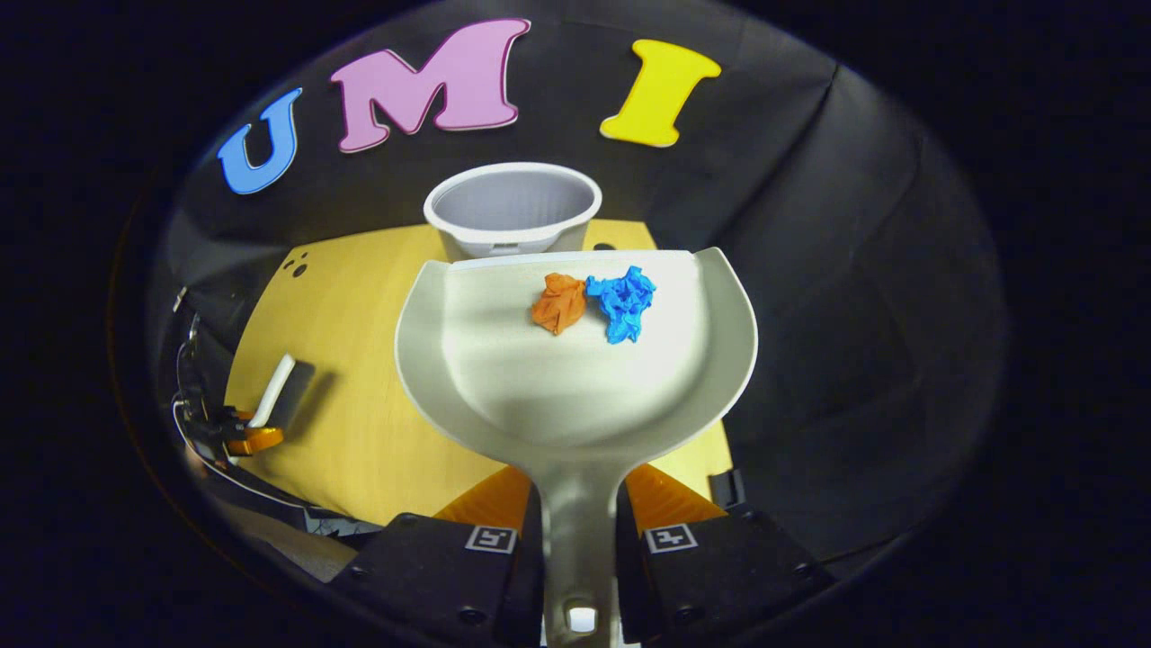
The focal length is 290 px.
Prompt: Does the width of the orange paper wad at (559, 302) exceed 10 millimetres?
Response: yes

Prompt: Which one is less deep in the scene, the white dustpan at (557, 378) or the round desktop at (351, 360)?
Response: The white dustpan is the nearer one.

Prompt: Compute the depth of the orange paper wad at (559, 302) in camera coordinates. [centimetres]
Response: Depth: 17.7 centimetres.

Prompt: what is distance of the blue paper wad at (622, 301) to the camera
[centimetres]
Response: Its depth is about 17.8 centimetres.

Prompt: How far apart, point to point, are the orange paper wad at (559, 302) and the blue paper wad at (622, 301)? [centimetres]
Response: It's about 3.9 centimetres.

